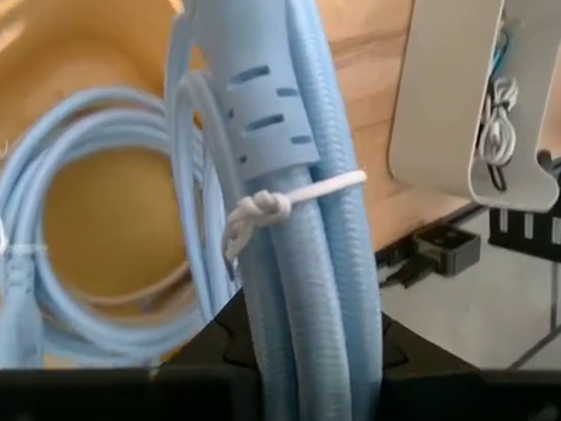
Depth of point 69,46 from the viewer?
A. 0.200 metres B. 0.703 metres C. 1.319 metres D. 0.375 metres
A
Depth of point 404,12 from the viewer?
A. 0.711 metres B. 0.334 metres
B
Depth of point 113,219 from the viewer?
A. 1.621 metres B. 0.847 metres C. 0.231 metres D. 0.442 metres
C
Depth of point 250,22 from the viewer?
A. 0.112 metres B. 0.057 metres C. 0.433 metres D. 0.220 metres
B
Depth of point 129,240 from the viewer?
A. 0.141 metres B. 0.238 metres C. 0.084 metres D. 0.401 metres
B
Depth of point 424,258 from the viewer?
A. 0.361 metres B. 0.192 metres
A
